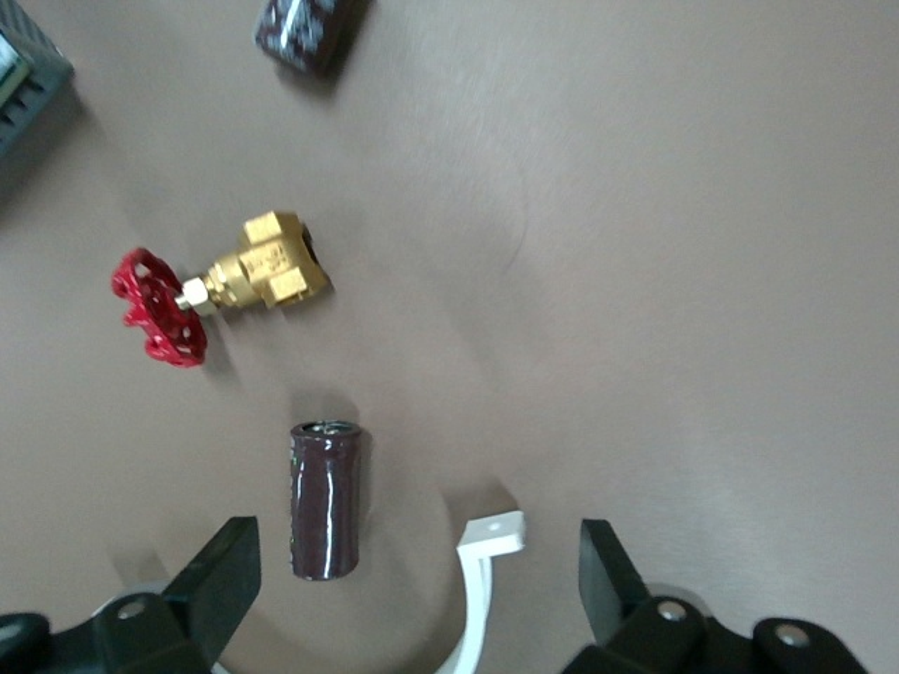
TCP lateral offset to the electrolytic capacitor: 43 millimeters to the left
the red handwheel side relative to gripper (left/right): left
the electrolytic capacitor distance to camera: 224 millimeters
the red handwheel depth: 216 millimeters
